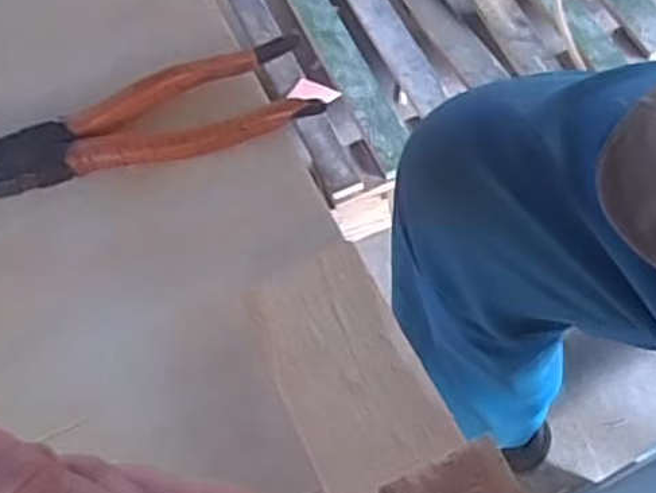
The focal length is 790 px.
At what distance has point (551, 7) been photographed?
3.528 feet

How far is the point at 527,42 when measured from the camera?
1045mm

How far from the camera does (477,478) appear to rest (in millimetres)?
285

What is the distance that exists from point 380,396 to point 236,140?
155 mm

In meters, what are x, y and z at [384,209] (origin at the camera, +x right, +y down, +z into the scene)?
(0.075, -0.049, 1.043)

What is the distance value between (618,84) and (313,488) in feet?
1.119

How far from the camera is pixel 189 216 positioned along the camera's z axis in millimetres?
395

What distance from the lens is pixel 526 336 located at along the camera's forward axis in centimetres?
60.7

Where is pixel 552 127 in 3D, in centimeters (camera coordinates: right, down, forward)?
(14.5, -7.7, 50.5)

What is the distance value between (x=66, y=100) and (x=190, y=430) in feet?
0.657

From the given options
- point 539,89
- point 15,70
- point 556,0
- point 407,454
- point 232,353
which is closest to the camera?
point 407,454

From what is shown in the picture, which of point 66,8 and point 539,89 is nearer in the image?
point 66,8

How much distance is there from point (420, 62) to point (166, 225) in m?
0.736

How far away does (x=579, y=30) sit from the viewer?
104.1 cm

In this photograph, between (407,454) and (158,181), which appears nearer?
(407,454)

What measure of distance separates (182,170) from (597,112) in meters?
0.263

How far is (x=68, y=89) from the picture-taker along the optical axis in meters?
0.441

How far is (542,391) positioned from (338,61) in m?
0.535

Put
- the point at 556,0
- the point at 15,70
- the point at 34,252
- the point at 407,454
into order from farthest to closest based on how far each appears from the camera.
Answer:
the point at 556,0 → the point at 15,70 → the point at 34,252 → the point at 407,454

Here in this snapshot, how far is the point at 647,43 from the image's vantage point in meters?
1.027

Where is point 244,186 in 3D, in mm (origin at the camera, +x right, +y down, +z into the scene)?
(-40, -29, 395)

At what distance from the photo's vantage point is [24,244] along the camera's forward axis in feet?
1.281

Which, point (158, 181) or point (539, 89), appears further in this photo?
point (539, 89)
